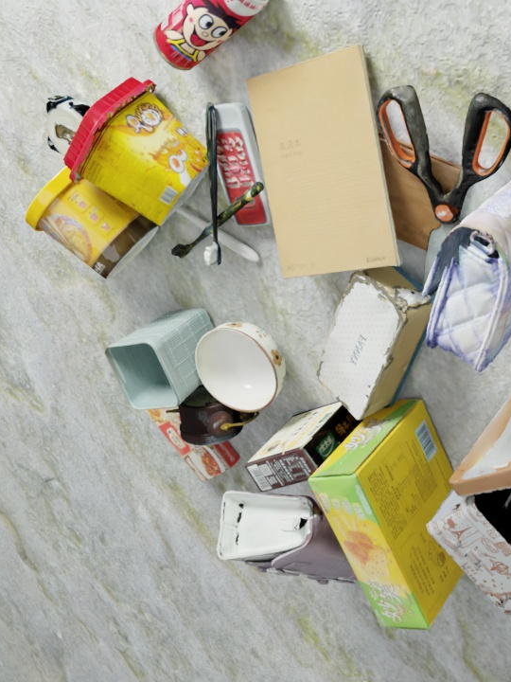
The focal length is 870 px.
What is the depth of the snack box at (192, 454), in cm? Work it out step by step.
Edges: (159, 409), (214, 477)
Actual size ~ 12.2 cm
Size in pixels = sqrt((214 - 159)**2 + (477 - 409)**2) = 87 px
Distance from the camera = focal length * actual size / size in pixels = 870 * 12.2 / 87 = 122.0 cm
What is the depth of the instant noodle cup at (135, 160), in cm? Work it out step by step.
Edges: (83, 113), (201, 177)
Actual size ~ 14.7 cm
Size in pixels = sqrt((201 - 83)**2 + (177 - 113)**2) = 134 px
Distance from the camera = focal length * actual size / size in pixels = 870 * 14.7 / 134 = 95.4 cm
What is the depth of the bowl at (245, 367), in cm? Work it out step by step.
Edges: (195, 366), (285, 366)
Actual size ~ 11.0 cm
Size in pixels = 285 - 195 = 90 px
Distance from the camera = focal length * actual size / size in pixels = 870 * 11.0 / 90 = 106.3 cm
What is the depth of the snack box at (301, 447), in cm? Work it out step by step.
Edges: (342, 405), (258, 489)
Actual size ~ 14.1 cm
Size in pixels = sqrt((342 - 258)**2 + (489 - 405)**2) = 119 px
Distance from the camera = focal length * actual size / size in pixels = 870 * 14.1 / 119 = 103.1 cm
